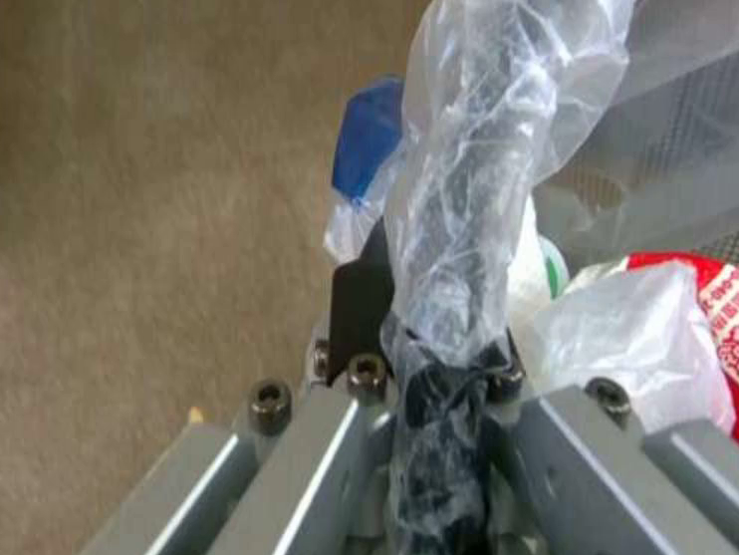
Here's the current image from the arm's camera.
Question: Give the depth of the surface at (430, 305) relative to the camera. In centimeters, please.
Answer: 10.4

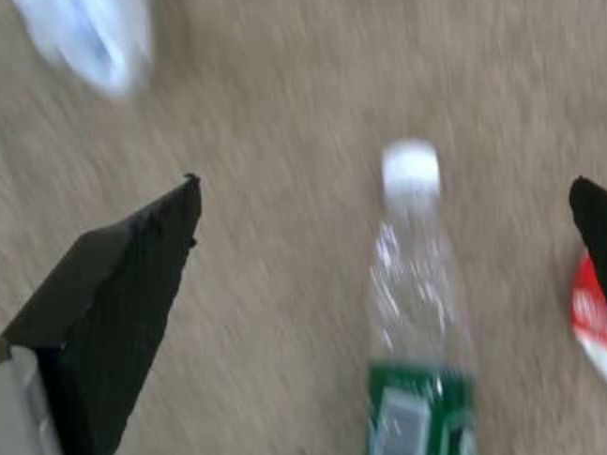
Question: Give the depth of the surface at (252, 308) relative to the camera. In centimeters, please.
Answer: 28.0

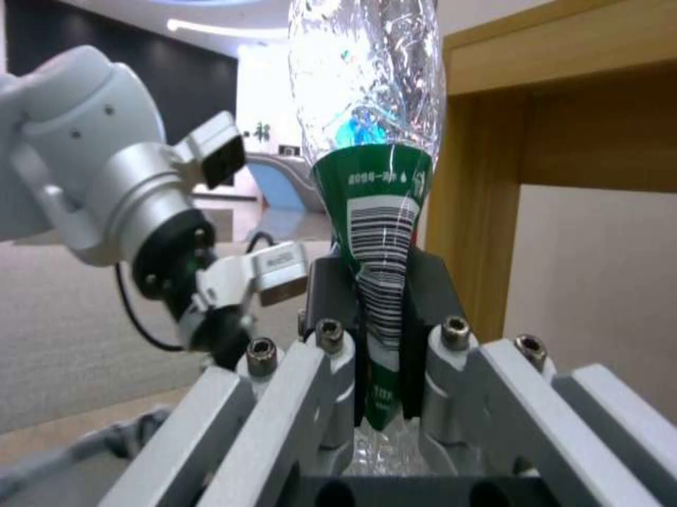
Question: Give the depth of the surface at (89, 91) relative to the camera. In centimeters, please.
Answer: 24.0

